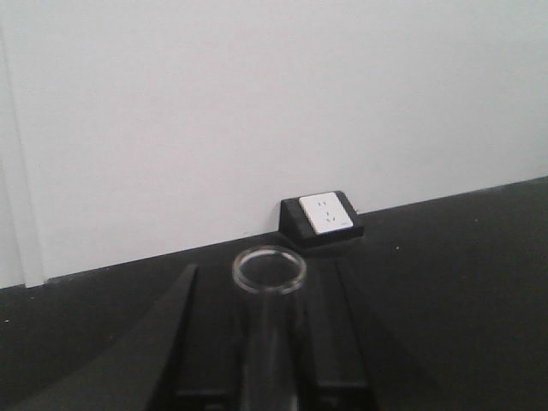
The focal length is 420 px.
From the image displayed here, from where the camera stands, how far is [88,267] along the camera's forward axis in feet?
2.23

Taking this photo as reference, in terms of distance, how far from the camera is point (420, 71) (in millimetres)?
885

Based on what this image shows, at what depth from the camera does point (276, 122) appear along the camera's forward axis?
759 millimetres

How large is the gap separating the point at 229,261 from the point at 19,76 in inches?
16.31

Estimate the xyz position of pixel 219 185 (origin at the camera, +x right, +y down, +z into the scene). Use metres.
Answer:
(-0.082, -0.003, 0.749)

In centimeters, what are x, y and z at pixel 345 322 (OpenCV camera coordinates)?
(1.7, 2.9, 9.2)

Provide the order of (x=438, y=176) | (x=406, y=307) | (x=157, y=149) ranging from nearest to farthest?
(x=406, y=307), (x=157, y=149), (x=438, y=176)

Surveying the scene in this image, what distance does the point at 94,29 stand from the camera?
0.57 metres

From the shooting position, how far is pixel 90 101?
0.60 m

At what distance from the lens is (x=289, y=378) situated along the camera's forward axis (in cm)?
9.2

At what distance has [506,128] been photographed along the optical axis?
1094 millimetres

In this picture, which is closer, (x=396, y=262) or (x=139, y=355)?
(x=139, y=355)

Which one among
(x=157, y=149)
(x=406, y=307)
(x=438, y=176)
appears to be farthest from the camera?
(x=438, y=176)

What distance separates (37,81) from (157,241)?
30.8cm

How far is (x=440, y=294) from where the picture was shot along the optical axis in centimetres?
66.6

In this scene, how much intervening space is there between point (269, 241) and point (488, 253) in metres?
0.41

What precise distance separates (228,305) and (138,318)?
0.53 metres

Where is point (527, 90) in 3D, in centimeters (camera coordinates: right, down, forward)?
(66.6, -24.7, 108.3)

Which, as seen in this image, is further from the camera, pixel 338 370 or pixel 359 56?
pixel 359 56

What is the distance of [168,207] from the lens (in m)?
0.71

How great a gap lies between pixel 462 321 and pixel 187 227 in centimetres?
45.6

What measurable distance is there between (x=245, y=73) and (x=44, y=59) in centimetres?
29.3
